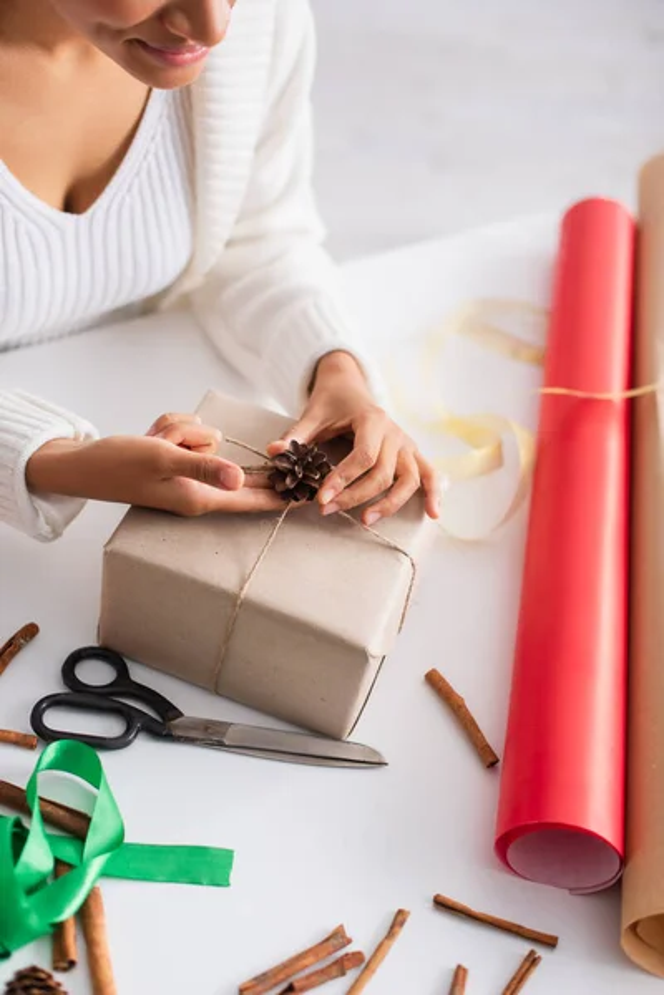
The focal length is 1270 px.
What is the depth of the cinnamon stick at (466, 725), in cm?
81.2
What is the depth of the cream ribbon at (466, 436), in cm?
102.2
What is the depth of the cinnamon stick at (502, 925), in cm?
72.1
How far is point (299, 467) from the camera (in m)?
0.798
